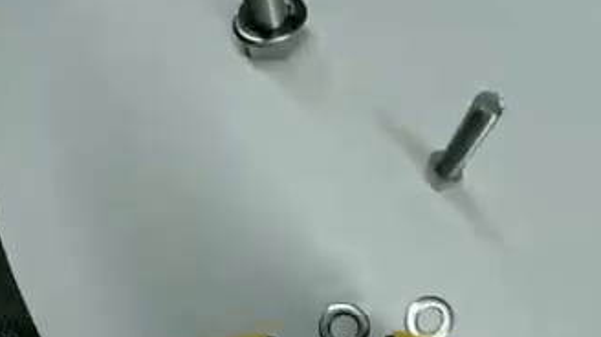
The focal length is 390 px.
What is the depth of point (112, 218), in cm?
16.2
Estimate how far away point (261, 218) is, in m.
0.16
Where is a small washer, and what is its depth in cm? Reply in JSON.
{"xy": [343, 310], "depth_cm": 14.3}
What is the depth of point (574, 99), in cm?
17.1
